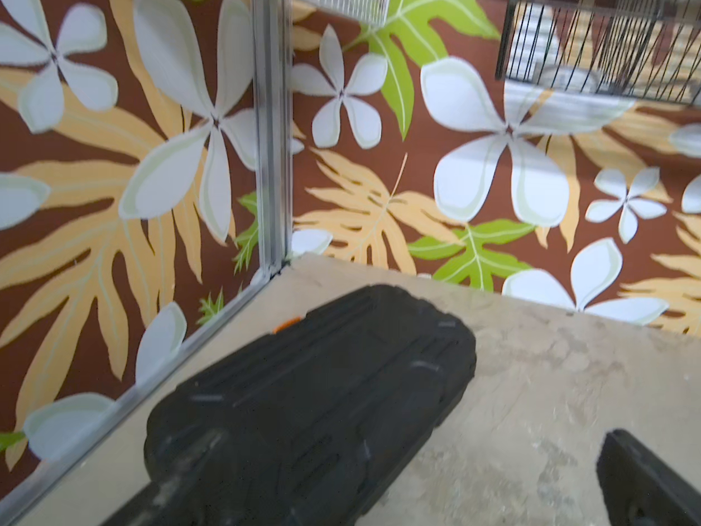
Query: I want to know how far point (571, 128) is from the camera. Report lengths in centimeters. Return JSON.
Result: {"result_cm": 42.3}
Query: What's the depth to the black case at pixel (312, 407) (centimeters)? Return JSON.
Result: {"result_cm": 26.5}
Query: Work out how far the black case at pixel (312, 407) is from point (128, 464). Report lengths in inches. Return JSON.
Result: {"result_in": 5.8}
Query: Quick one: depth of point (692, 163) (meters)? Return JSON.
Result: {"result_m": 0.388}
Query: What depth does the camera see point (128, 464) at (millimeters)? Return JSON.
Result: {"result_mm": 313}
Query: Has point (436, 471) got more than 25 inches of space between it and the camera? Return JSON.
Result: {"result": false}
